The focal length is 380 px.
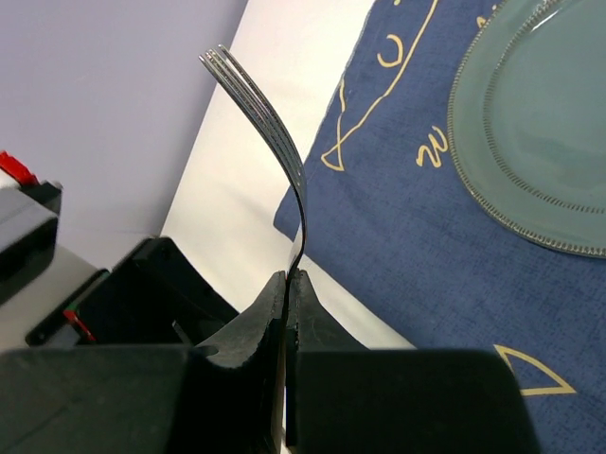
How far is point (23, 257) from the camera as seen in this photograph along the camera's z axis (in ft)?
0.496

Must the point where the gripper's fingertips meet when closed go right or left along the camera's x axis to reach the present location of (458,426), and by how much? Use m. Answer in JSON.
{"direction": "right", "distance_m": 0.018}

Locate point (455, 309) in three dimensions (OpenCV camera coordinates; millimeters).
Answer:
(114, 61, 282)

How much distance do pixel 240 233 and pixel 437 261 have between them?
29.3cm

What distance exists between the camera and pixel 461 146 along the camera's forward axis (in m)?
0.288

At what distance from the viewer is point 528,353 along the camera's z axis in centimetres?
24.3

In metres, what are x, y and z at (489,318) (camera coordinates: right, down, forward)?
(0.131, 0.063, 0.265)

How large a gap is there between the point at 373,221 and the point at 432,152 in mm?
80

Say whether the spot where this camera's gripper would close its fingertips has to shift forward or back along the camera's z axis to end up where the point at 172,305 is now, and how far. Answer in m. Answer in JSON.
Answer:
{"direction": "forward", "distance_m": 0.062}

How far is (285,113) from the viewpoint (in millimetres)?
487

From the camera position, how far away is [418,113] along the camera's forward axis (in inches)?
12.97

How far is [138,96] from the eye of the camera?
2.023ft

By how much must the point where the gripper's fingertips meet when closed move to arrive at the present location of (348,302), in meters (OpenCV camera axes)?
(0.048, 0.051, 0.213)

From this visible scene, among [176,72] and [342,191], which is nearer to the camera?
[342,191]

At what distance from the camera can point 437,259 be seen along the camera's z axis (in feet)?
0.981

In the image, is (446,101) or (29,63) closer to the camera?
(446,101)

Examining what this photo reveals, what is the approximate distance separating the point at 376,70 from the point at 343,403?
0.390 metres

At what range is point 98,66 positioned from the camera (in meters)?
0.566

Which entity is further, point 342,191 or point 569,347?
point 342,191

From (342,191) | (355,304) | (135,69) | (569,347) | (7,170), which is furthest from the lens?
(135,69)

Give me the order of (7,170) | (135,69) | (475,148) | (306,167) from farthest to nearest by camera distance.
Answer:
(135,69) > (306,167) > (475,148) > (7,170)

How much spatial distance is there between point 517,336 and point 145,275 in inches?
9.43

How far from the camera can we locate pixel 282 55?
51.4 centimetres

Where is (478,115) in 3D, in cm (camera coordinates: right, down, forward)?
(13.3, -8.7, 28.4)

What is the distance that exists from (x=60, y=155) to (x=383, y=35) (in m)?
0.524

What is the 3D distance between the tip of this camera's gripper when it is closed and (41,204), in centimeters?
10.8

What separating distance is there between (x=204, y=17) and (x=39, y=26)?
0.239m
